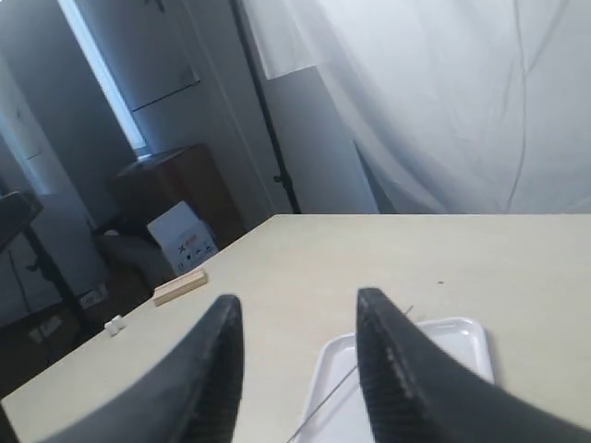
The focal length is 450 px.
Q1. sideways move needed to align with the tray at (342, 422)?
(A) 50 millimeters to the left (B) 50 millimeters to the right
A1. B

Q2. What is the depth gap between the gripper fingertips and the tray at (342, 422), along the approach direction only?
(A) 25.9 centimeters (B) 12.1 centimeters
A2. A

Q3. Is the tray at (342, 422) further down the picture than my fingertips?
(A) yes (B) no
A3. A

